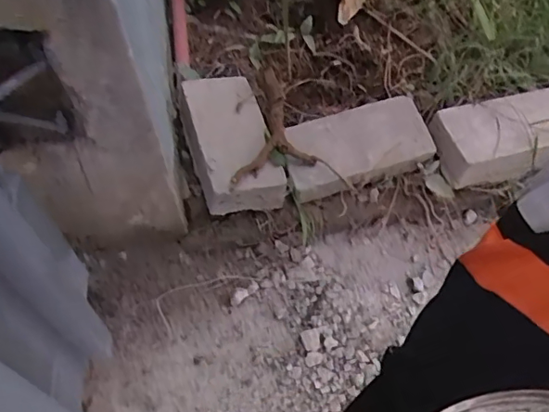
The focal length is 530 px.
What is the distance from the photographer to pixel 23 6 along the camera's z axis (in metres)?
0.361

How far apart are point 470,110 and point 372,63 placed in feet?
0.535

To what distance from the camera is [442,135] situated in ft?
2.163

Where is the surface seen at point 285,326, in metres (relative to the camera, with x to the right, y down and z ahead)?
(0.012, 0.139, 0.613)

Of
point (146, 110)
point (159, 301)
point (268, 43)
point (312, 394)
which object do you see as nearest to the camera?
point (146, 110)

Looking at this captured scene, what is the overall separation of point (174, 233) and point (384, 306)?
26.4 cm

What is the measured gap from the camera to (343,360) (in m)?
0.587

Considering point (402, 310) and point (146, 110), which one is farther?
point (402, 310)

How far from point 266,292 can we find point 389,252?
0.540 feet

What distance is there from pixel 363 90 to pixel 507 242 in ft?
1.745

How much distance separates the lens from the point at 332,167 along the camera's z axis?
2.104ft

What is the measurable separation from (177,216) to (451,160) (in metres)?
0.337

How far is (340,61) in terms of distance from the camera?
2.502 feet

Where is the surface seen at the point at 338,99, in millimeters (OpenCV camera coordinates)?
(90, -148, 740)

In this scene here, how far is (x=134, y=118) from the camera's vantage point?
18.76 inches

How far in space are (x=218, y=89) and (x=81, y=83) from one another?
279 mm

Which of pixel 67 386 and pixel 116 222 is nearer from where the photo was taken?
pixel 67 386

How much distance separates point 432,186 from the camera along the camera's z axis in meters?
0.656

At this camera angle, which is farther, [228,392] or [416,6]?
[416,6]

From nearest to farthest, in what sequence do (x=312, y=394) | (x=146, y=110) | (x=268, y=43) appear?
(x=146, y=110)
(x=312, y=394)
(x=268, y=43)

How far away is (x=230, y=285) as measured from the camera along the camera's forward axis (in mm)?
636

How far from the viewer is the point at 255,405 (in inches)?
22.13

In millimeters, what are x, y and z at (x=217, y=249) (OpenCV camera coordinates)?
(-70, 53, 652)
